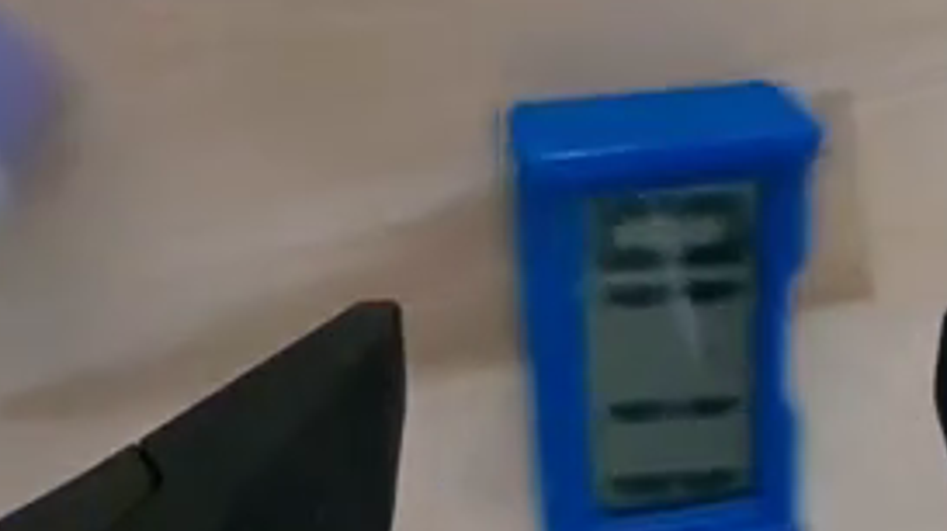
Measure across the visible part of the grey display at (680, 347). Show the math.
Physical size ≈ 2.0 cm
Edge pixels: (587, 347), (751, 347)
Apparent size = 751 − 587 = 164 px
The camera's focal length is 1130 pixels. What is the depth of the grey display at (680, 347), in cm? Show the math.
Depth = focal length × physical size / apparent size = 1130 × 2.0 / 164 = 13.8 cm
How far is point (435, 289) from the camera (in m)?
0.14
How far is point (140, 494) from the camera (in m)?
0.07
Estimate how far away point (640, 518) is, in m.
0.14
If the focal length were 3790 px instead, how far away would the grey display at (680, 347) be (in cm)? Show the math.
Depth = focal length × physical size / apparent size = 3790 × 2.0 / 164 = 46.2 cm
